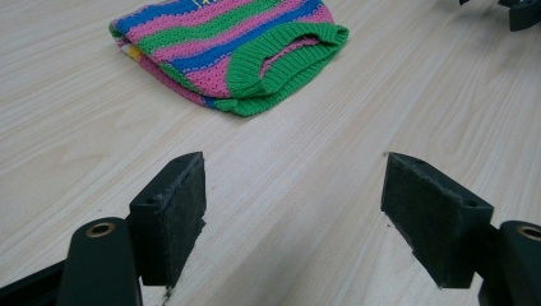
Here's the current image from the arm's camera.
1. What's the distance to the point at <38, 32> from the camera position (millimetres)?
About 229 millimetres from the camera.
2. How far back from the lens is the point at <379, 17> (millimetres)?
The depth is 282 millimetres.
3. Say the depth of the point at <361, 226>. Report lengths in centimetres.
The camera is 15 centimetres from the point at <361, 226>.
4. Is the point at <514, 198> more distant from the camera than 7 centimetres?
Yep.
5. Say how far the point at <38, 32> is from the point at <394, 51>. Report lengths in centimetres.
My estimate is 31 centimetres.
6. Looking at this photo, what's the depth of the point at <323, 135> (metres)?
Roughly 0.19 metres from the viewpoint.
